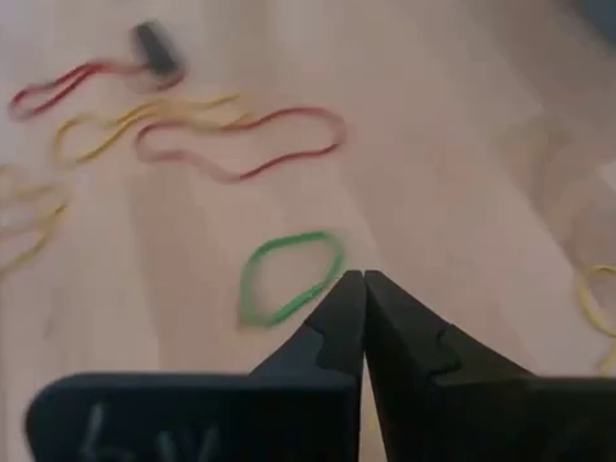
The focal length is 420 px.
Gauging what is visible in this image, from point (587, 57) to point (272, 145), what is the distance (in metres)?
0.226

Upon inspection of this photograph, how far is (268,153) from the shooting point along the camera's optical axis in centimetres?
28.4

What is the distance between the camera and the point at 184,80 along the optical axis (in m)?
0.323

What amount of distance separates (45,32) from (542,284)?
0.439 metres

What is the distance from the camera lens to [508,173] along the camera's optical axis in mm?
252

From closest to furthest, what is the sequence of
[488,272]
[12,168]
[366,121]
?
[488,272], [366,121], [12,168]

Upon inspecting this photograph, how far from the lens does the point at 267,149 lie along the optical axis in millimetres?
285

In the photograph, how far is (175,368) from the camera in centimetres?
23.3

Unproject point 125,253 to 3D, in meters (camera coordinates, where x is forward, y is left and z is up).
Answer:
(0.268, 0.116, -0.014)

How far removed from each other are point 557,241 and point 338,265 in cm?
12.5

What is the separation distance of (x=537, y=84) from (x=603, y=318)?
0.160m

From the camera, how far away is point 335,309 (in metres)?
0.082

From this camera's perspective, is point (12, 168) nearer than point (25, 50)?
Yes

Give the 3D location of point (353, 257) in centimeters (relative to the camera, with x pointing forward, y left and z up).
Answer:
(24.5, -2.7, -1.5)

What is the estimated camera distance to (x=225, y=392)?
0.114ft

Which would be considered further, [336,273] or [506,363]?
[336,273]

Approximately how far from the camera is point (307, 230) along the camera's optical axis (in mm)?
256
